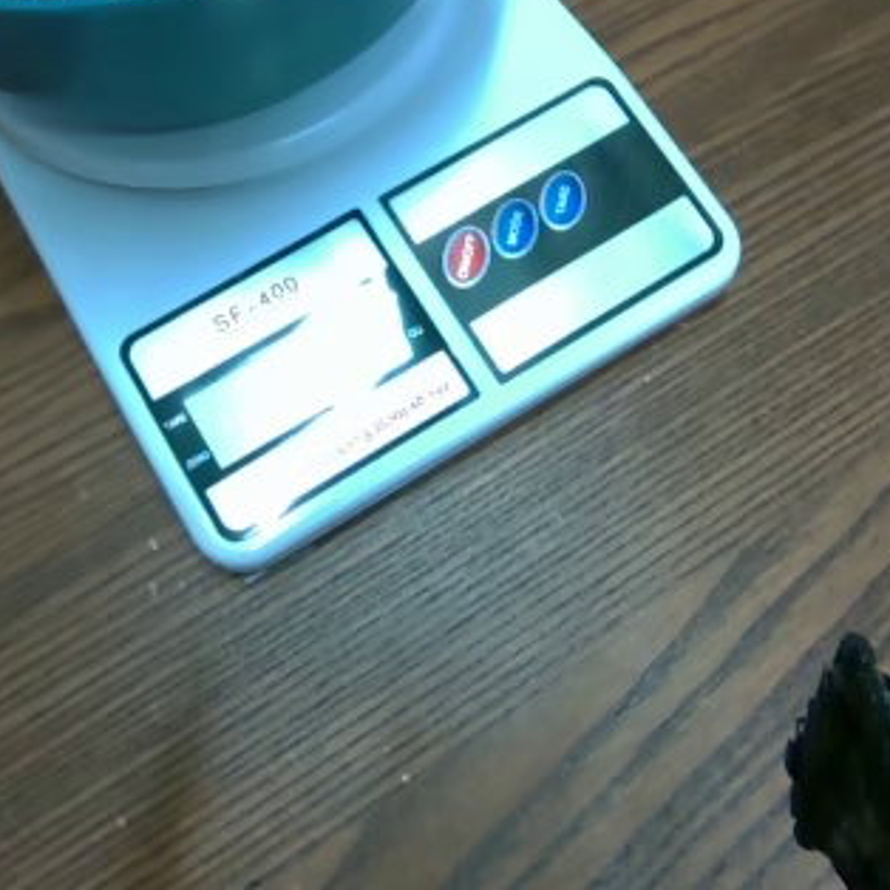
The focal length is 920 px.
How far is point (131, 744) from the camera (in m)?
0.208
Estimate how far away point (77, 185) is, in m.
0.236
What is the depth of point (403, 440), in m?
0.215
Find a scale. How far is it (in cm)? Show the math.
Position in the image: (358, 265)
Edge pixels: (84, 334), (595, 46)
Size in the image = sqrt((595 - 84)^2 + (334 - 46)^2) = 587 px
Actual size: about 15.0 cm
Distance from the camera = focal length * actual size / size in the image = 920 * 15.0 / 587 = 23.5 cm
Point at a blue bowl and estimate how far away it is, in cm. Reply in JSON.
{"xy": [174, 55], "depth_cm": 17.1}
